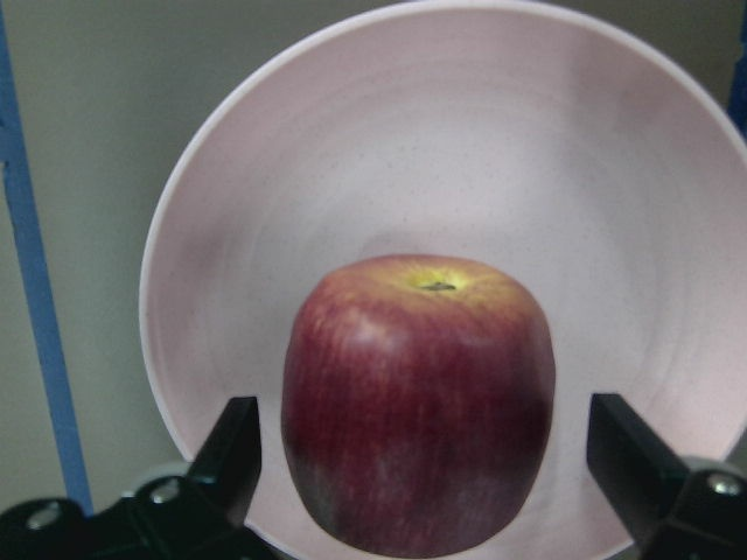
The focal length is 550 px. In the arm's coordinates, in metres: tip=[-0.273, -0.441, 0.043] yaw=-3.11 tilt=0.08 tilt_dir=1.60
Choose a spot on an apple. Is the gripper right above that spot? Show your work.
Apple: pixel (418, 376)
Going straight down, the gripper lands at: (422, 410)
Gap right in the image ~ -0.002 m
Gap up in the image ~ 0.026 m
Image right, in the arm's axes = (cos(yaw), sin(yaw)) = (cos(-3.11), sin(-3.11)) = (-1.000, -0.032)
Image up, in the arm's axes = (-sin(yaw), cos(yaw)) = (0.032, -1.000)
Move = gap right * image right + gap up * image up = -0.002 * (-1.000, -0.032) + 0.026 * (0.032, -1.000) = (0.003, -0.026) m
Target = tip + move = (-0.273, -0.441) + (0.003, -0.026) = (-0.270, -0.467) m
Length of the move = sqrt(0.003**2 + (-0.026)**2) = 0.026 m
Lined up (within 0.02 m)? 0.026 >= 0.02, so no
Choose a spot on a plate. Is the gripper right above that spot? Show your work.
Plate: pixel (517, 137)
Going straight down, the gripper lands at: (422, 410)
Gap right in the image ~ 0.030 m
Gap up in the image ~ 0.075 m
Image right, in the arm's axes = (cos(yaw), sin(yaw)) = (cos(-3.11), sin(-3.11)) = (-1.000, -0.032)
Image up, in the arm's axes = (-sin(yaw), cos(yaw)) = (0.032, -1.000)
Move = gap right * image right + gap up * image up = 0.030 * (-1.000, -0.032) + 0.075 * (0.032, -1.000) = (-0.028, -0.076) m
Target = tip + move = (-0.273, -0.441) + (-0.028, -0.076) = (-0.301, -0.517) m
Length of the move = sqrt((-0.028)**2 + (-0.076)**2) = 0.081 m
Lined up (within 0.02 m)? 0.081 >= 0.02, so no
